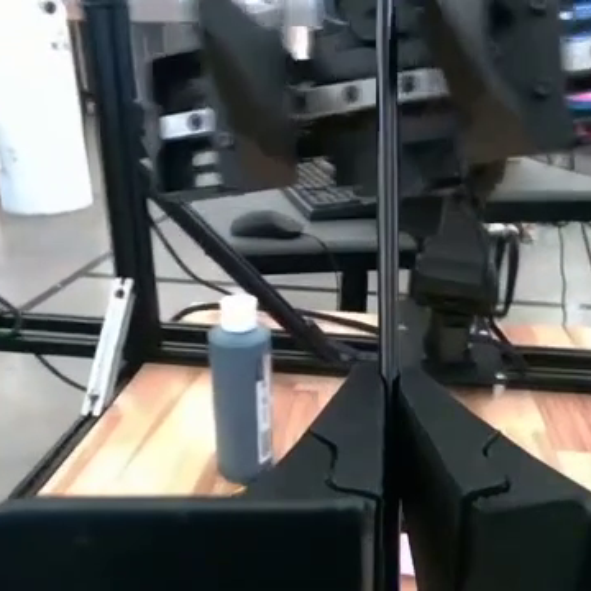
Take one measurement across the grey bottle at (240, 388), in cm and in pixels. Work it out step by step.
True size: about 4.4 cm
Edges: (215, 389), (270, 388)
Size in pixels = sqrt((270 - 215)^2 + (389 - 388)^2) = 55 px
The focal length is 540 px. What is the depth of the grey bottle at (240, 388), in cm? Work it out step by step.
Distance = focal length * true size / size in pixels = 540 * 4.4 / 55 = 43.2 cm
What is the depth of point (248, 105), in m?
0.14
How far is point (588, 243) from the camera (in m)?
3.98
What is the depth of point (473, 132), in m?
0.15
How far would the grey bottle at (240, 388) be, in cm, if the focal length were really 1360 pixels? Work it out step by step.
Distance = focal length * true size / size in pixels = 1360 * 4.4 / 55 = 108.8 cm
